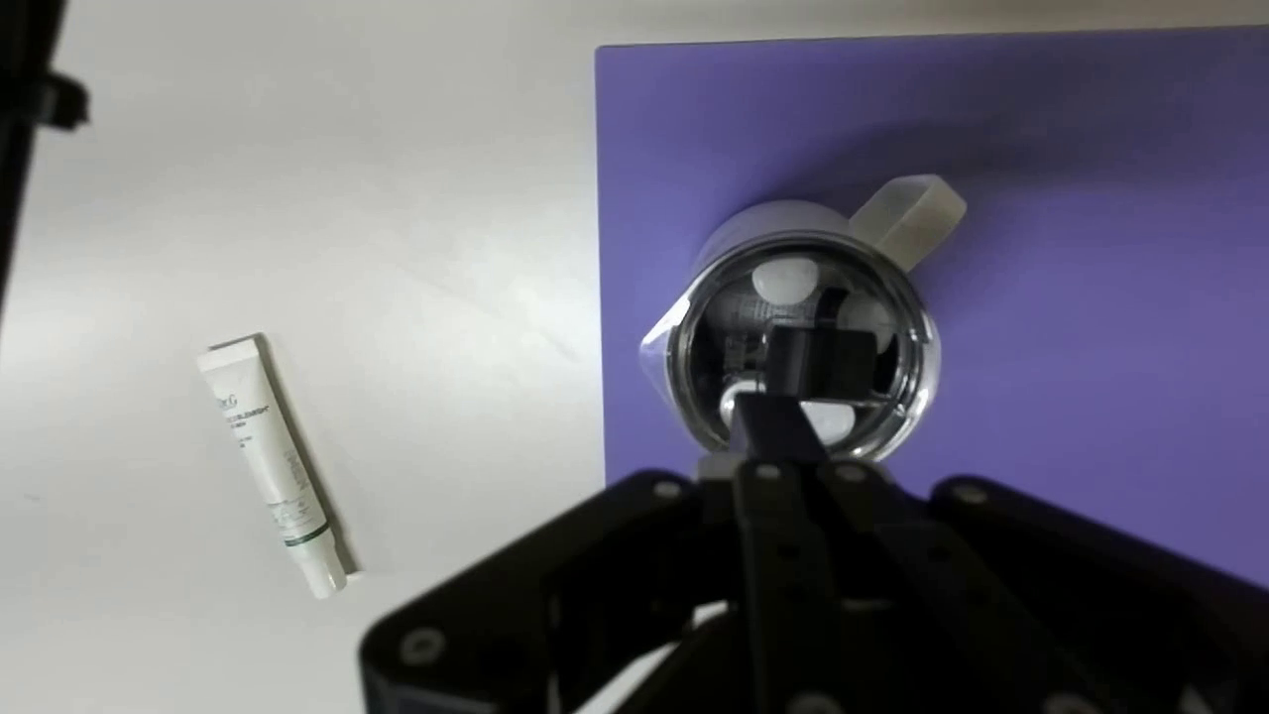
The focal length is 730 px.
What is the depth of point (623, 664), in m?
0.115
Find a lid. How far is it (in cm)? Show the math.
Position in the image: (314, 553)
Edges: (309, 540), (334, 592)
Span in pixels = √((334 - 309)² + (592 - 540)²) = 58 px
Actual span ≈ 3.2 cm
Depth = focal length · actual span / span in pixels = 730 · 3.2 / 58 = 40.3 cm
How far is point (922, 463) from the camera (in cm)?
33.8
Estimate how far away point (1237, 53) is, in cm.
27.2
